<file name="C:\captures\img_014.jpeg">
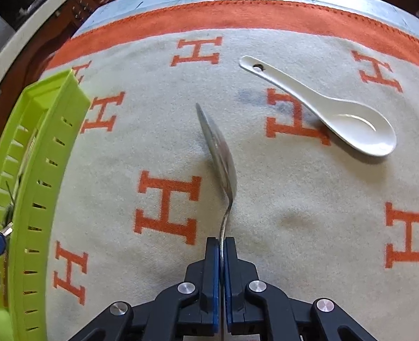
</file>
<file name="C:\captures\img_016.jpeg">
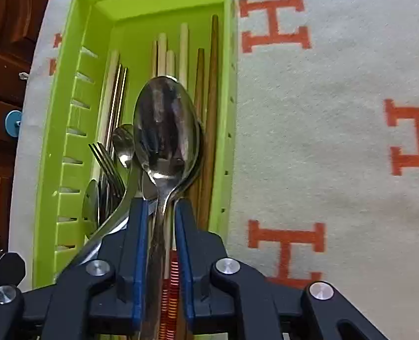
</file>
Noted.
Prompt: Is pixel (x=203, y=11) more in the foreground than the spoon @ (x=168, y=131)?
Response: No

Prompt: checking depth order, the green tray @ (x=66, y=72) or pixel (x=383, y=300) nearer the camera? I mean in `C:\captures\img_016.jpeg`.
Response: Pixel (x=383, y=300)

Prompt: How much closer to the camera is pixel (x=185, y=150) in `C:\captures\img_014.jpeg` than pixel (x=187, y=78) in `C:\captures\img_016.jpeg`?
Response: 39 millimetres

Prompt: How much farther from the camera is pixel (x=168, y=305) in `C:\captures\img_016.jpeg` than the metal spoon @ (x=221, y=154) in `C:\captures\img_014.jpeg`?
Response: 38 millimetres

